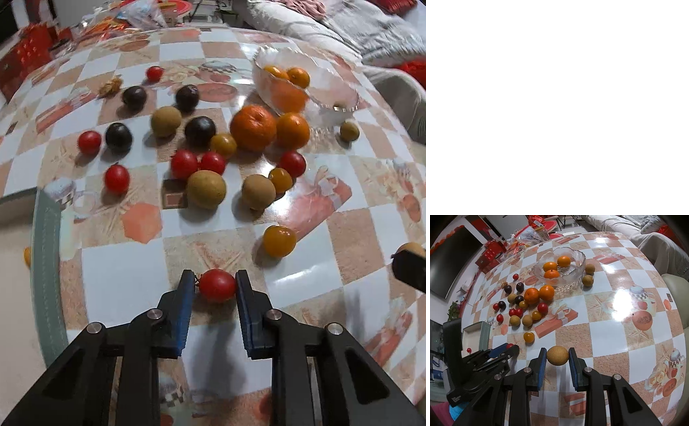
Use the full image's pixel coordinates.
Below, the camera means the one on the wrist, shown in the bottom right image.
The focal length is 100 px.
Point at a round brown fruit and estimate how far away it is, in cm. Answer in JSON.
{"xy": [557, 353], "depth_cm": 10.9}
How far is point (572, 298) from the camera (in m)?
0.20
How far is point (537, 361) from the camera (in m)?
0.09
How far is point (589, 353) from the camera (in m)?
0.16
